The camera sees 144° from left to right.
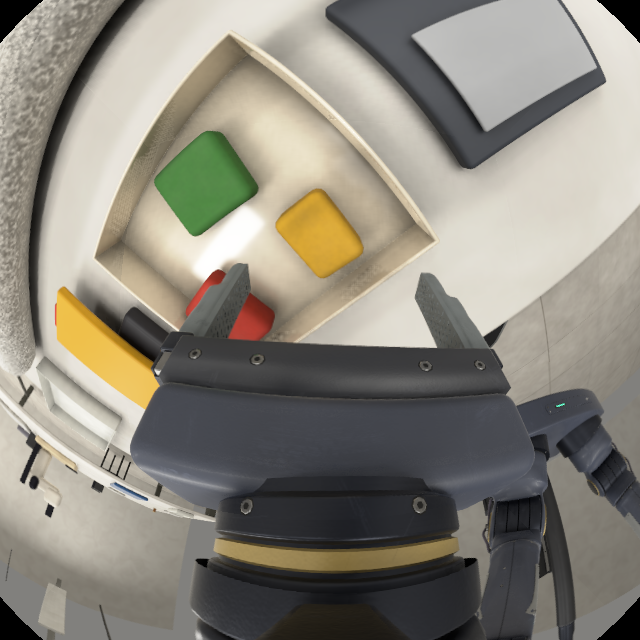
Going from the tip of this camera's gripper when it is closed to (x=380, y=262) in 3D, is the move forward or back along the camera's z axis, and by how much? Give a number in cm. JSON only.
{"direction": "forward", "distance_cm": 5.9}

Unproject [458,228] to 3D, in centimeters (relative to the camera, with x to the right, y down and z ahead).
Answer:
(14.0, -9.3, 22.1)

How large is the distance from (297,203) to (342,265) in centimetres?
6.4

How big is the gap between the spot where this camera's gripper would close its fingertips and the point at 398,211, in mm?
109

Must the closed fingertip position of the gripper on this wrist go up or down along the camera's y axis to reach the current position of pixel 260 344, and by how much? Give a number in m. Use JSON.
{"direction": "down", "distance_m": 0.034}

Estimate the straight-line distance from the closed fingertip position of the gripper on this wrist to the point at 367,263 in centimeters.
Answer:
8.9

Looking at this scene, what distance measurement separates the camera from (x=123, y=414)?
1.684ft

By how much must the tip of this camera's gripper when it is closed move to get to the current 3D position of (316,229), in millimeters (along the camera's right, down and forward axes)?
(-12, -46, 32)

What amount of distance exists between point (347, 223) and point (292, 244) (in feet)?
0.159

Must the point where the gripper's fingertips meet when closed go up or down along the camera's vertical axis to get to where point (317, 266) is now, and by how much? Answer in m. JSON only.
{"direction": "up", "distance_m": 0.019}

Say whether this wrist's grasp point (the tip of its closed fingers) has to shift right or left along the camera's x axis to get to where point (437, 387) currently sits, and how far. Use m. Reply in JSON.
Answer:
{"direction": "right", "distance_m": 0.024}

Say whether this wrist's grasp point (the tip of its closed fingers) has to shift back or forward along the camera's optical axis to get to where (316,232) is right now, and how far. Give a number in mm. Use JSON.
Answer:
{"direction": "forward", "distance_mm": 33}

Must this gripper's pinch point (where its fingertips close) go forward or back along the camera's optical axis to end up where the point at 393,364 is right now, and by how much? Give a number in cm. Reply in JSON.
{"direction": "back", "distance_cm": 8.9}

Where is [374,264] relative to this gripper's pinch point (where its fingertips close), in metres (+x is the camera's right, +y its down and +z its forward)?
(0.040, -0.025, 0.065)

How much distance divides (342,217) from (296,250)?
0.154 ft

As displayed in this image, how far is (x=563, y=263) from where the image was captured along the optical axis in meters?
0.226

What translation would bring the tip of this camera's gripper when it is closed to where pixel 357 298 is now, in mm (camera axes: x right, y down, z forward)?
(22, 8, 51)

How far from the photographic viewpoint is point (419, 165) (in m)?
0.188

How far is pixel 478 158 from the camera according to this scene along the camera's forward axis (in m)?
0.158

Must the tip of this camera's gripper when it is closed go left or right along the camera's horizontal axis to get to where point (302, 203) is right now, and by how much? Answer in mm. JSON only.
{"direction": "left", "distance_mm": 23}
